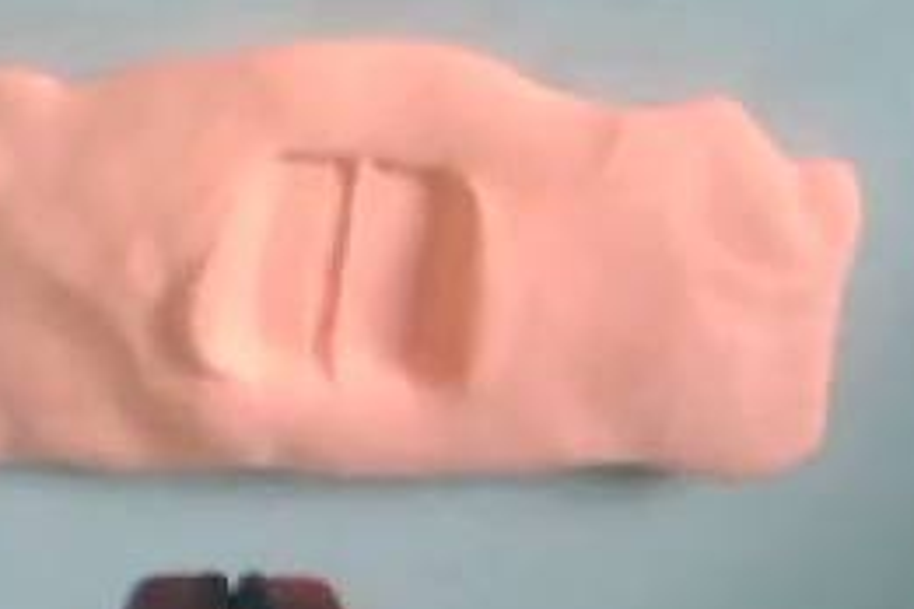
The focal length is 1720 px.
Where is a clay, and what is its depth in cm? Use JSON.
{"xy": [372, 257], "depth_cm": 16.0}
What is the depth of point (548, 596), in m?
0.18
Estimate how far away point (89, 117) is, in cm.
16.3
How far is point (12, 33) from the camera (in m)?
0.17
